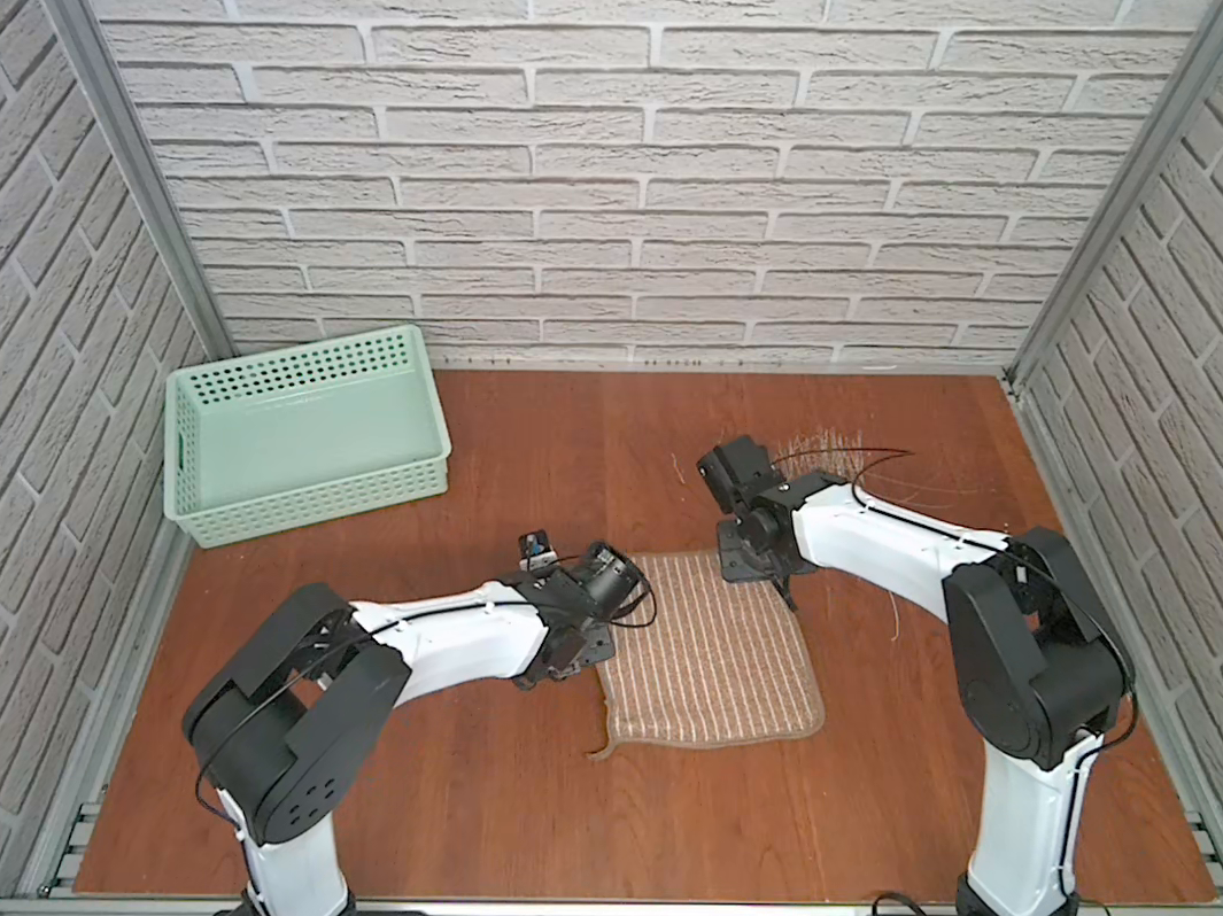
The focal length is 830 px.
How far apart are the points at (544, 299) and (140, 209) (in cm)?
52.0
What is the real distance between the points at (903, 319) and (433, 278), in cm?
67.5
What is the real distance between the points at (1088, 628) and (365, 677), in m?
0.456
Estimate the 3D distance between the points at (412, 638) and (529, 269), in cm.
70.7
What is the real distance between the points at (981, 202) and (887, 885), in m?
0.807
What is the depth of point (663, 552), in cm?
103.7
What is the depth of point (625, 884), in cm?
79.9
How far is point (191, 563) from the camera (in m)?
1.022
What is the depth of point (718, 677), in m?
0.930
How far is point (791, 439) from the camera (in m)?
1.157
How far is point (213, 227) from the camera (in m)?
1.085
